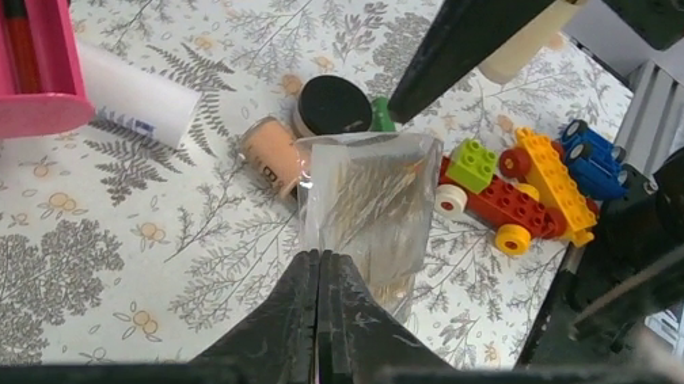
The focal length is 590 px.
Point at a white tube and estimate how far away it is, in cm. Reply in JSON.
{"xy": [143, 102], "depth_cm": 39.5}
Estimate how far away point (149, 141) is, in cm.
42.4
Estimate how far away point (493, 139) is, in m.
0.563
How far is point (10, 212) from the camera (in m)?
0.364
